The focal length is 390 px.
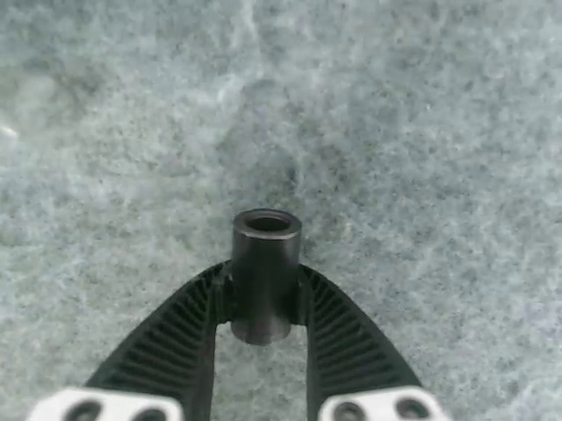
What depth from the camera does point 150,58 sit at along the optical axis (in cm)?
12.4

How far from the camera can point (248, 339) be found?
0.11 meters

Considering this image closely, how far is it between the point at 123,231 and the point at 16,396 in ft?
0.23

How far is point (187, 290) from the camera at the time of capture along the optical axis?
0.11m

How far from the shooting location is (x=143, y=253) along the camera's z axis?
132 mm

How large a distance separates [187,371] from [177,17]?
10.2 cm

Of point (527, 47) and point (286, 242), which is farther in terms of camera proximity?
point (527, 47)

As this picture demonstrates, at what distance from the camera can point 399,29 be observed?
0.415 feet

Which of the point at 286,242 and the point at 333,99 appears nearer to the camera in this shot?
the point at 286,242

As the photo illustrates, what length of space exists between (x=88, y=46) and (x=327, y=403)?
0.12 m

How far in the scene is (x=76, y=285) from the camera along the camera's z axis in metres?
0.13

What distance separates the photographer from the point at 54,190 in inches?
5.03

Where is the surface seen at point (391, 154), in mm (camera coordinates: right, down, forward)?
(34, -19, 132)

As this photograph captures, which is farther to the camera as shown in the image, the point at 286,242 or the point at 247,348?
the point at 247,348

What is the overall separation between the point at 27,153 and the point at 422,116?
12.8 cm

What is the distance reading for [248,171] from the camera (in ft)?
0.43

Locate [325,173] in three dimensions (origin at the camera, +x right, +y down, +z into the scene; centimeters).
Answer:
(1.2, -1.3, 13.2)

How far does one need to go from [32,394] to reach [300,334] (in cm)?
9.5

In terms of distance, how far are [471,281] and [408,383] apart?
0.07m

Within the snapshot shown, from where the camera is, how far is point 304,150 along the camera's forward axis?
5.12 inches

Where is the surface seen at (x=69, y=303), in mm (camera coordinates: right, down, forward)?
(-73, 31, 133)
